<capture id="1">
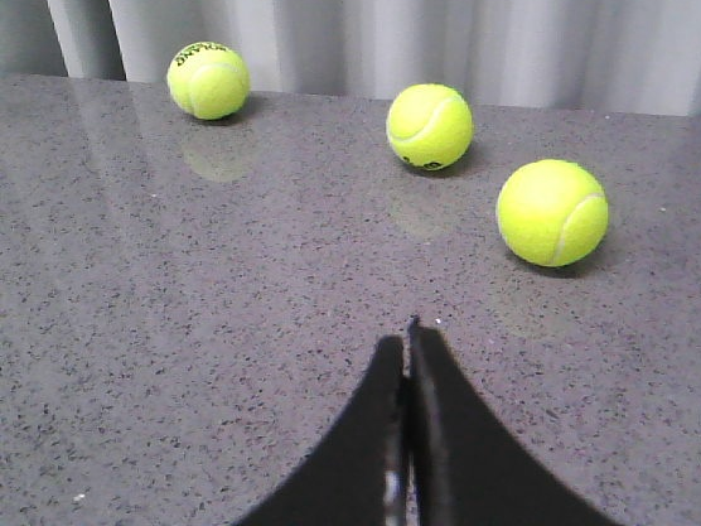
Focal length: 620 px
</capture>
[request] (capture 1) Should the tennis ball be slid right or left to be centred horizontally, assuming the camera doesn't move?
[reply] left
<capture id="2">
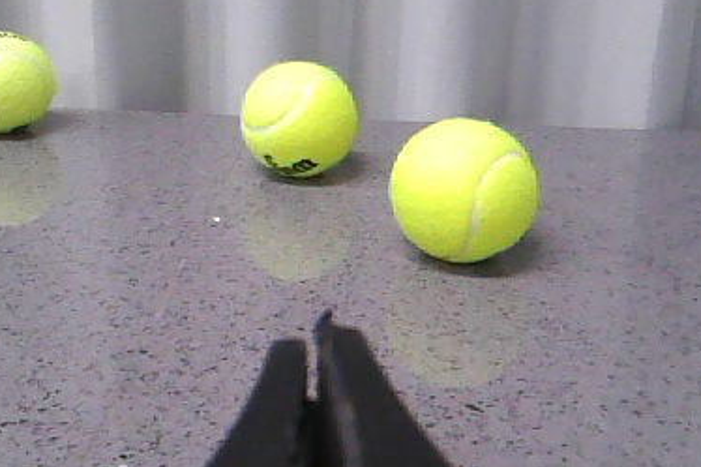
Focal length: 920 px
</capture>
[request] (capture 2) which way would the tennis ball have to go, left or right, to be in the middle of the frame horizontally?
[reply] left
